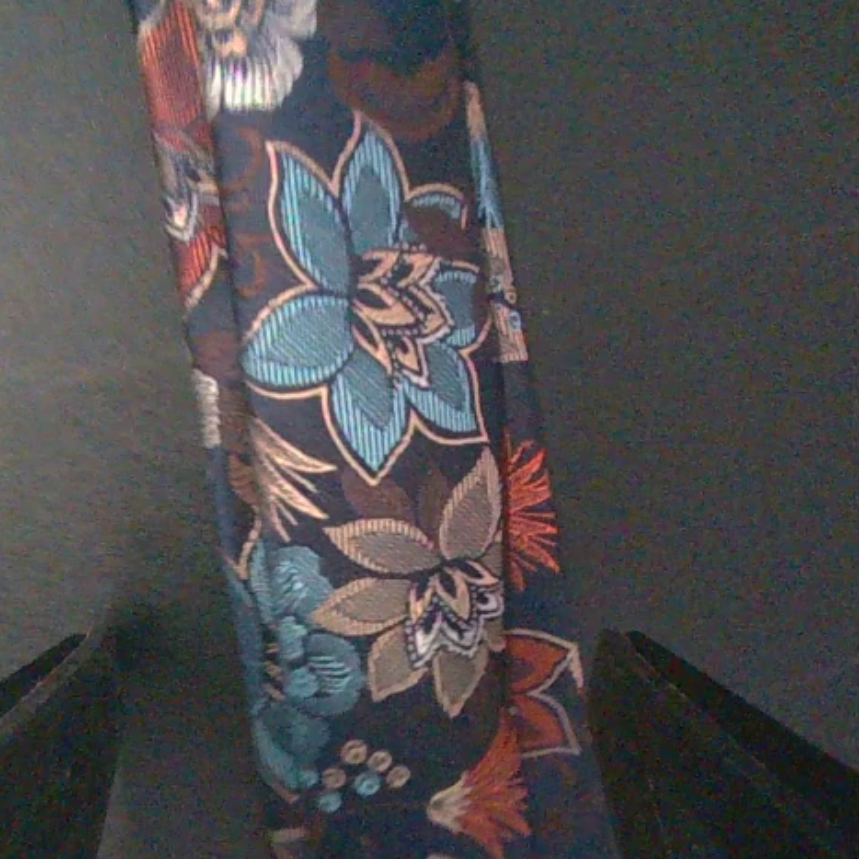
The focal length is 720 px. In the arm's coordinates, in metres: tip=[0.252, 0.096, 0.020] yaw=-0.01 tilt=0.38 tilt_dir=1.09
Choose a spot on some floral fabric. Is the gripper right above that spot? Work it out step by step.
Floral fabric: pixel (333, 214)
Where the gripper would land: (354, 664)
Gap right in the image ≈ -0.002 m
Gap up in the image ≈ 0.060 m
Image right, in the arm's axes = (cos(yaw), sin(yaw)) = (cos(-0.01), sin(-0.01)) = (1.000, -0.010)
Image up, in the arm's axes = (-sin(yaw), cos(yaw)) = (0.010, 1.000)
Move = gap right × image right + gap up × image up = -0.002 × (1.000, -0.010) + 0.060 × (0.010, 1.000) = (-0.001, 0.060) m
Target = tip + move = (0.252, 0.096) + (-0.001, 0.060) = (0.251, 0.156) m
Distance to move = √((-0.001)² + 0.060²) = 0.060 m
Lined up (within 0.02 m)? 0.060 ≥ 0.02, so no
